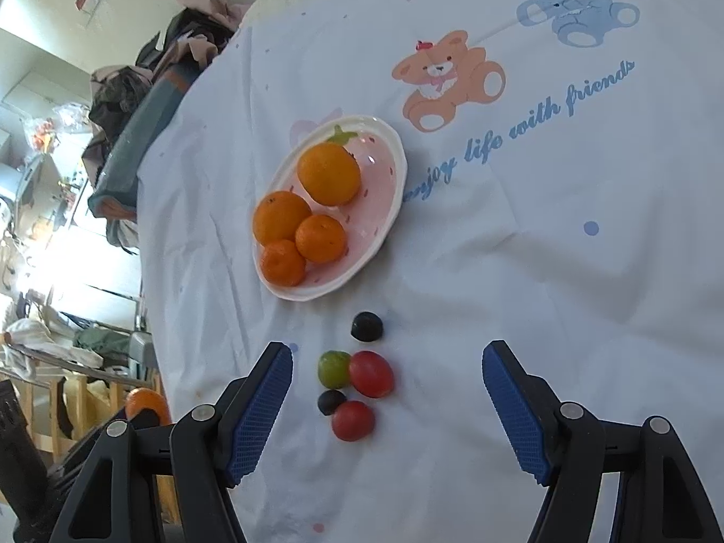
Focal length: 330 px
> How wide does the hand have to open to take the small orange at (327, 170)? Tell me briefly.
It's about 2.1 inches across.
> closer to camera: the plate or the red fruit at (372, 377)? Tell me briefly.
Going with the red fruit.
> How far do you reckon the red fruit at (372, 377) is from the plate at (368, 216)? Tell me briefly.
5.7 inches or so.
